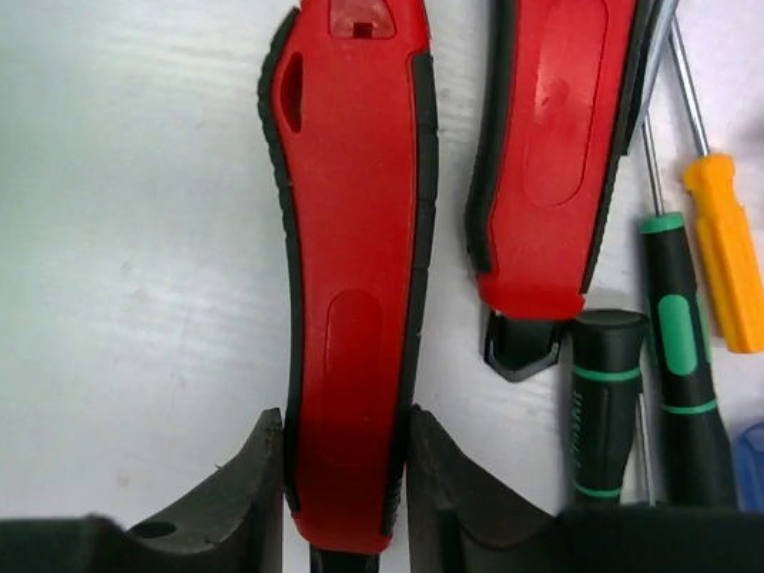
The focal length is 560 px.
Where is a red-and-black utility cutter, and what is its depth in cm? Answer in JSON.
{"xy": [345, 86], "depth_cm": 11.5}
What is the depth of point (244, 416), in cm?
16.5
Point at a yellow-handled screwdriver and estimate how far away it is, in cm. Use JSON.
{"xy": [723, 228], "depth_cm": 13.4}
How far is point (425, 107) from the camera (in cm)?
11.6
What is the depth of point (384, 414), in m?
0.133
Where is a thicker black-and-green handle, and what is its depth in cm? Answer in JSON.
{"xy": [609, 337], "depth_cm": 13.7}
